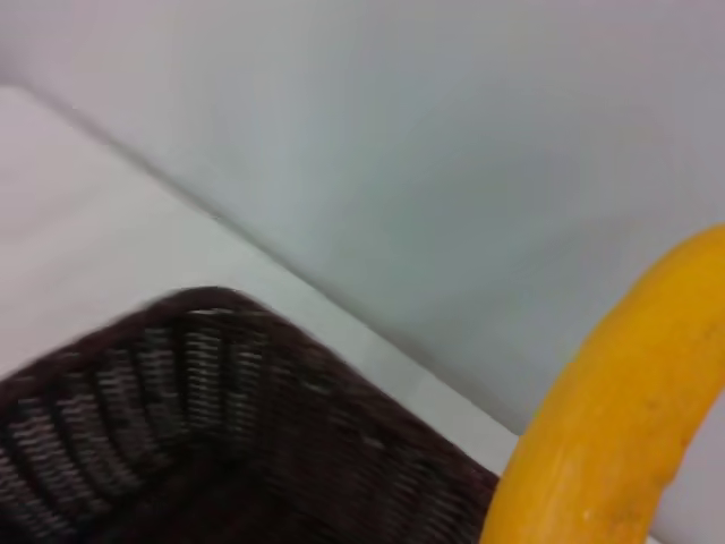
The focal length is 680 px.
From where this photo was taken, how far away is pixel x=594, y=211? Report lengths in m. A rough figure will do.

0.37

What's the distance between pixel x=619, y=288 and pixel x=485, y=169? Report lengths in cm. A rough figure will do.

10

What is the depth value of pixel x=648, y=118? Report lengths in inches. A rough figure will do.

13

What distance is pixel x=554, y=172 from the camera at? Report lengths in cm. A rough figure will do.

37

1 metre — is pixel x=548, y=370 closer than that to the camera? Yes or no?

Yes

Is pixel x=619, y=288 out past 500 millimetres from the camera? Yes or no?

No

